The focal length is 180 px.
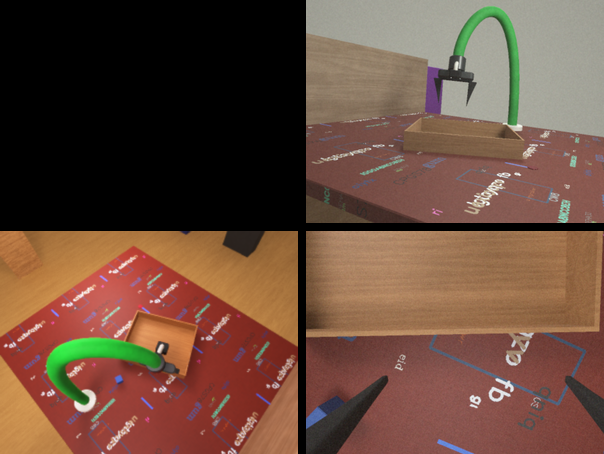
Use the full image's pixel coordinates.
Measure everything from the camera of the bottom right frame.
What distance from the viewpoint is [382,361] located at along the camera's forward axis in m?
0.216

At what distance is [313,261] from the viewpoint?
202 millimetres

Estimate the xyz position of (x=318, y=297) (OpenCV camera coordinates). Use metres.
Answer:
(-0.151, -0.051, 0.208)

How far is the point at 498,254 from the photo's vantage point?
0.184 m

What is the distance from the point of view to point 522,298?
0.188 meters

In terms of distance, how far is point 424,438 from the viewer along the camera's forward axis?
22.6 centimetres

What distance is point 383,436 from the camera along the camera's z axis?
23.0 cm

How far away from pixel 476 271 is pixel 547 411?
186 mm

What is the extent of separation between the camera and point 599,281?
0.444ft

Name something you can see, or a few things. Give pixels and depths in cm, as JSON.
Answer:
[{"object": "bin", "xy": [431, 254], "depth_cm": 19.0}]

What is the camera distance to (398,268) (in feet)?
0.641

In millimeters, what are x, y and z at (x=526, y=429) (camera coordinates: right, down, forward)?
(88, 105, 213)

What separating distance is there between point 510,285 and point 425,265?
97mm
